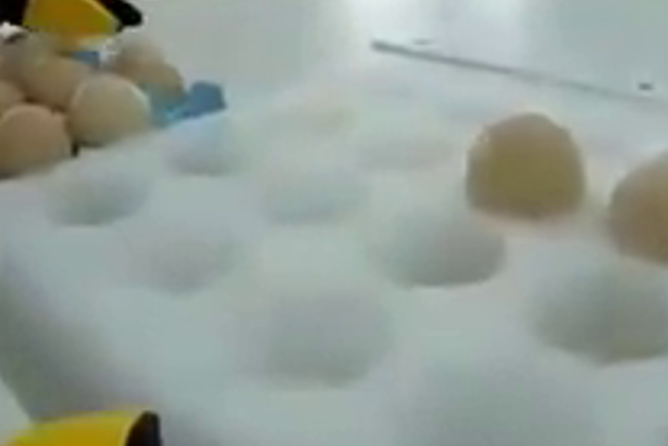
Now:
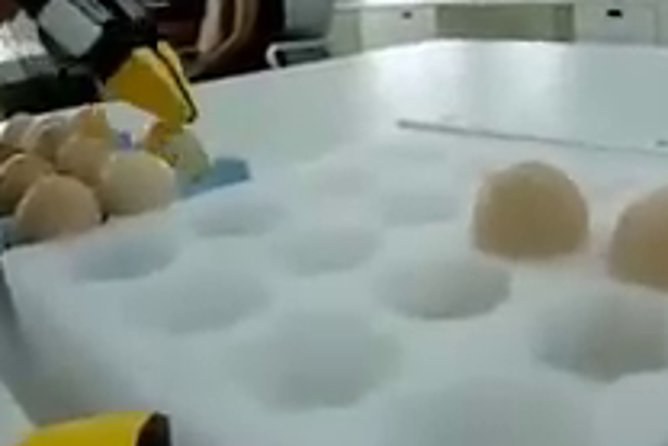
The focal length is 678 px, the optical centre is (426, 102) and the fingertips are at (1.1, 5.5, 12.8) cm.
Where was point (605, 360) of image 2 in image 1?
[606, 341]
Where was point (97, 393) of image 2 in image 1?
[73, 353]
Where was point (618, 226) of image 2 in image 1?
[617, 190]
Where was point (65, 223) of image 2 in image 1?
[34, 156]
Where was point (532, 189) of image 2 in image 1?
[529, 144]
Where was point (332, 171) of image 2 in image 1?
[312, 104]
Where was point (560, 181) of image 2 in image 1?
[559, 137]
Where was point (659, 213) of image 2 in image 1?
[662, 182]
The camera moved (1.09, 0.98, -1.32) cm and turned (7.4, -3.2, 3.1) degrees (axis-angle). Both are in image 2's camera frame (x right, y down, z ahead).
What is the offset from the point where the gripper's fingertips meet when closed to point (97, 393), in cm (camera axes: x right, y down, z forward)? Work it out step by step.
In image 1: (73, 353)
Lens distortion: significant, but it mostly cancels in the depth
Without the rotation = (73, 353) rotated by (-7.4, 3.2, -3.1) degrees = (117, 468)
Parallax in y = 468 − 393 = 75 px
Pixels from centre = 468 − 102 = 366 px
Depth = (focal length × move down − pixels from centre × move ahead) / parallax = (678 × 0.98 − 366 × (-1.32)) / 75 = (664.44 − (-483.12)) / 75 = 1147.56 / 75 = 15.3 cm
Right of the camera ≈ -8.7 cm
Down from the camera ≈ 7.7 cm
From the fingertips = (right, down, depth) − fingertips = (-8.7, 7.7, 15.3) − (1.1, 5.5, 12.8) = (-9.8, 2.2, 2.5) cm
Would the fingertips close on that exact spot? no
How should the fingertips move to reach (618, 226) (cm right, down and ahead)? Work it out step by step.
In image 1: (617, 190)
Lens distortion: small
Without the rotation = (617, 190) rotated by (-7.4, 3.2, -3.1) degrees = (671, 271)
Parallax in x = 671 − 618 = 53 px
Pixels from centre = 671 − 426 = 245 px
Depth = (focal length × move right − pixels from centre × move ahead) / parallax = (678 × 1.09 − 245 × (-1.32)) / 53 = (739.02 − (-323.4)) / 53 = 1062.42 / 53 = 20.0 cm
Right of the camera ≈ 5.9 cm
Down from the camera ≈ 3.8 cm
From the fingertips = (right, down, depth) − fingertips = (5.9, 3.8, 20.0) − (1.1, 5.5, 12.8) = (4.8, -1.7, 7.2) cm
Would the fingertips close on that exact spot? no
